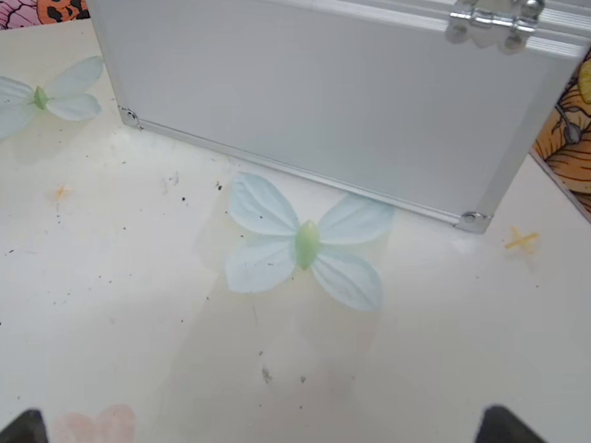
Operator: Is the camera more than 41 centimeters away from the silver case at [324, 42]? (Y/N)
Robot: N.
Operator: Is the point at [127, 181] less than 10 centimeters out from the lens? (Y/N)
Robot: N.
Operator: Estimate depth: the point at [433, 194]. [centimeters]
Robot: About 26.3 centimeters.
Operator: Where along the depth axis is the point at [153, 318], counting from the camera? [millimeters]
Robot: About 227 millimeters.
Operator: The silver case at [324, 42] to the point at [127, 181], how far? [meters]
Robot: About 0.154 meters.
